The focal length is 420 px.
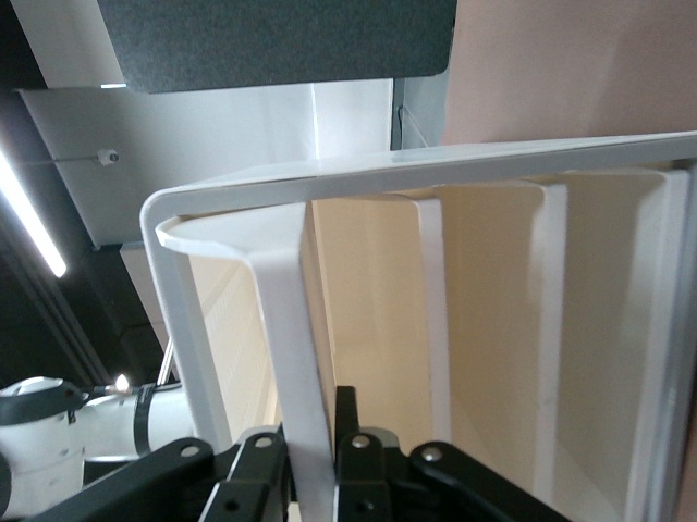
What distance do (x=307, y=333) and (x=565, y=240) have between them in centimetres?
17.6

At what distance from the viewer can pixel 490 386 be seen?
1.078 ft

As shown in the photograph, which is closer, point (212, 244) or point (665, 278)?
point (212, 244)

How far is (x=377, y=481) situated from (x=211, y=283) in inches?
6.67

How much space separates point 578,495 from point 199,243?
33.3cm

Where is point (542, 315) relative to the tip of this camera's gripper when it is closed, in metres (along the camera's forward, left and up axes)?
(0.081, -0.122, 0.033)

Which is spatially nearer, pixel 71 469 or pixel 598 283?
pixel 598 283

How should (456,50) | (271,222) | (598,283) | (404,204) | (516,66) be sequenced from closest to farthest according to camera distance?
(271,222) < (404,204) < (598,283) < (516,66) < (456,50)

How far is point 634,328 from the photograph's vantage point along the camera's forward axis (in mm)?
264

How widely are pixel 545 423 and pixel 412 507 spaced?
18.7 centimetres

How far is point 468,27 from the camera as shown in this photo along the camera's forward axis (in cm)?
53.8

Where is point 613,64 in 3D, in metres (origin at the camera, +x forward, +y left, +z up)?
(0.295, -0.185, 0.142)

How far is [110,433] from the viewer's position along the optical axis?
1.503ft

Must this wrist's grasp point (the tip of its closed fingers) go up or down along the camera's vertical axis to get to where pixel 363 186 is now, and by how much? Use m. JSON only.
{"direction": "up", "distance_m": 0.100}

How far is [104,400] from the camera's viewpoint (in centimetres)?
47.5

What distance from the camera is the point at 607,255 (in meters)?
0.26

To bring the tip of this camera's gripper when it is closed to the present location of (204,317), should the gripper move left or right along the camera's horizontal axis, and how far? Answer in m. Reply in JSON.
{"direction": "left", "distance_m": 0.068}

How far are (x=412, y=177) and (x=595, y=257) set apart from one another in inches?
5.38

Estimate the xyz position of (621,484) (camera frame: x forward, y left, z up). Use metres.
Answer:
(0.295, -0.190, -0.154)

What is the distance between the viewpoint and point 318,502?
117 mm

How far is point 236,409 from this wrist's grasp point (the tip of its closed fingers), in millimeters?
107

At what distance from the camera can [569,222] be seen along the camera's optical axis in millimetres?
245

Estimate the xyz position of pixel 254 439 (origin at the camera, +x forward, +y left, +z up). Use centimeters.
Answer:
(12.1, 2.8, -5.0)

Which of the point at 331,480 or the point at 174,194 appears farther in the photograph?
the point at 174,194

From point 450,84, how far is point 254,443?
621 mm

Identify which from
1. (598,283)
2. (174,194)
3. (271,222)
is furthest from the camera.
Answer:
(598,283)

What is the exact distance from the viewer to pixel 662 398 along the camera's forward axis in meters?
0.26
